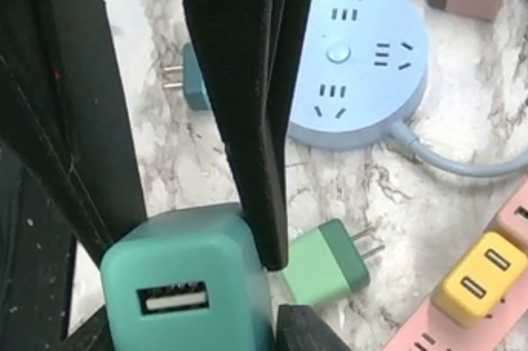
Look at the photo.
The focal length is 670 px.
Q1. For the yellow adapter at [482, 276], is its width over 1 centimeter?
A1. yes

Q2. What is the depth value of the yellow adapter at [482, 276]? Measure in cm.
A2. 31.9

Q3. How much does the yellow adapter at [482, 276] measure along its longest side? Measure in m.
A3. 0.047

